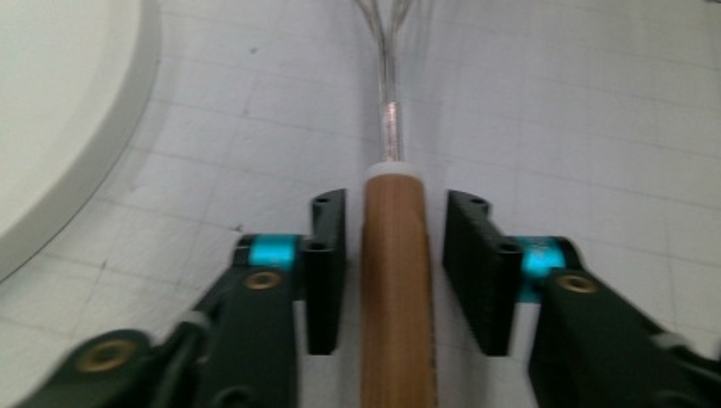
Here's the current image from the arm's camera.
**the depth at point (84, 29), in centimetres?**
The camera is 12.7 centimetres from point (84, 29).

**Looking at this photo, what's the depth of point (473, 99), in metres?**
The camera is 0.133 metres from point (473, 99).

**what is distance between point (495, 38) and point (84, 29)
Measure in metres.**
Somewhere around 0.149 metres.

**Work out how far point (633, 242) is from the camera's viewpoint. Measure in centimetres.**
Its depth is about 11.5 centimetres.

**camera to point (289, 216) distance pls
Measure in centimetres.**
11.6 centimetres.

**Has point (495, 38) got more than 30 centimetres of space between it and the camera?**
no

